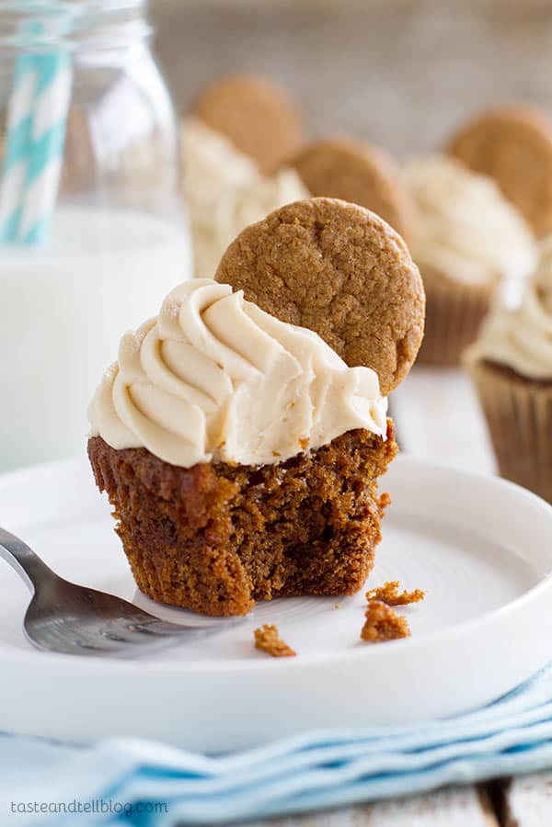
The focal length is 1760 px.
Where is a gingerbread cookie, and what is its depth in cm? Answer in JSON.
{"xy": [335, 281], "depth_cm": 38.0}
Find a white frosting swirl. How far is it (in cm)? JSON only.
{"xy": [229, 384], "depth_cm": 35.9}
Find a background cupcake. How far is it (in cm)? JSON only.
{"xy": [461, 251], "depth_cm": 64.7}
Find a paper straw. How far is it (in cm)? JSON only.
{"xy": [46, 146], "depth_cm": 48.8}
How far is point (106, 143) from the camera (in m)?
0.516
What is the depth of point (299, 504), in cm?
38.1
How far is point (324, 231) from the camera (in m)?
0.382
